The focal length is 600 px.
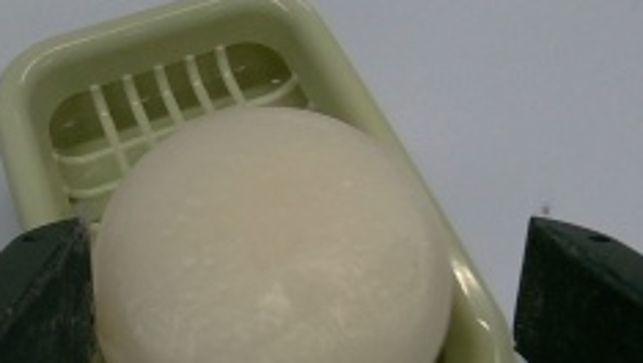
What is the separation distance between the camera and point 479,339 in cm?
12.3

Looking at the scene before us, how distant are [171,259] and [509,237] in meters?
0.102

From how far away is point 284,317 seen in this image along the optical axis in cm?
10.1

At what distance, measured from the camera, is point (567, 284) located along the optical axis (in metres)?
0.089

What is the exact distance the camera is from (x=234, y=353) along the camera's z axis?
98mm

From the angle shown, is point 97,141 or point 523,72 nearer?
point 97,141

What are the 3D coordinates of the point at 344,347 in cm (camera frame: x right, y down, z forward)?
(0.4, 2.8, 10.1)

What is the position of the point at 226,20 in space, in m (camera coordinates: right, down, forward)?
(-0.025, -0.042, 0.156)

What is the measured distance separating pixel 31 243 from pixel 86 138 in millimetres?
74

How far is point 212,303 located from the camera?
0.101 metres

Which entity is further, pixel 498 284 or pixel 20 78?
pixel 498 284

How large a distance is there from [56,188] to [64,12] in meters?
0.082

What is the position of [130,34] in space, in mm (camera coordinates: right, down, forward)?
(-48, -37, 147)

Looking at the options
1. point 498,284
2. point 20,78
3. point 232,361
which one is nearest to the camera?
point 232,361

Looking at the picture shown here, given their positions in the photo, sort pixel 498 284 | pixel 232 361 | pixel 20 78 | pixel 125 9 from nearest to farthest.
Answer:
pixel 232 361, pixel 20 78, pixel 498 284, pixel 125 9

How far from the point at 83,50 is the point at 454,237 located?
98 millimetres

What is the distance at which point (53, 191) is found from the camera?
0.415 feet

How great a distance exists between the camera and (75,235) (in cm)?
8.5

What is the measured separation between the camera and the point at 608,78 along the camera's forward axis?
0.665 ft

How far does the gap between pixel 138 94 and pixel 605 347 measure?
0.397 ft

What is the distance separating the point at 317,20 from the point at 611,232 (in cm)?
10.0

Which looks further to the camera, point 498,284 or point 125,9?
point 125,9

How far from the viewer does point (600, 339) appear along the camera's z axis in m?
0.082
